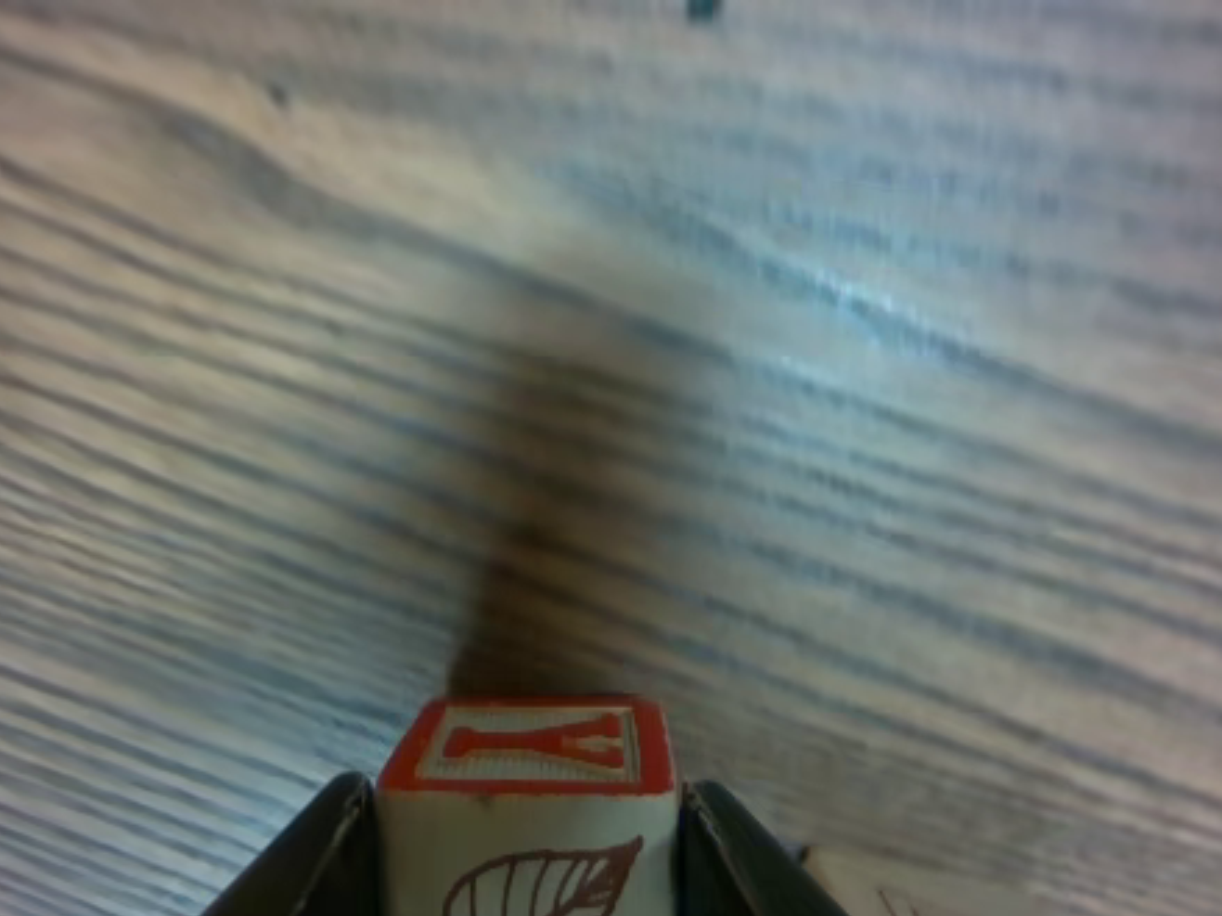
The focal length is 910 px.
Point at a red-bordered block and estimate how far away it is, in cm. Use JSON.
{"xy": [563, 741], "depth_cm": 9.9}
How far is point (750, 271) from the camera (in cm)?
11.3
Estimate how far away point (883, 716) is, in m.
0.12
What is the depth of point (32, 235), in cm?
12.1
